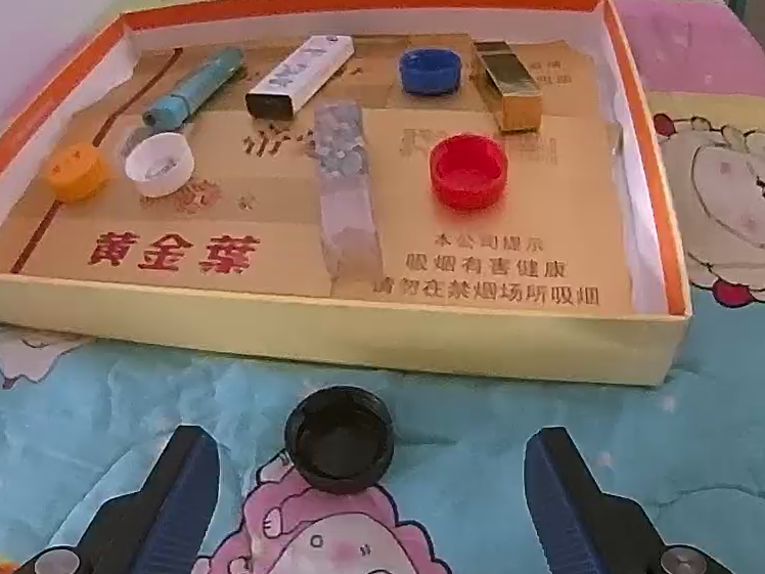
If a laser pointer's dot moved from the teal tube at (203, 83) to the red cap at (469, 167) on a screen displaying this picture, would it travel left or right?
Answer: right
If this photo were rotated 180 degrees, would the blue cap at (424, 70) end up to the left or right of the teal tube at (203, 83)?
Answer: left
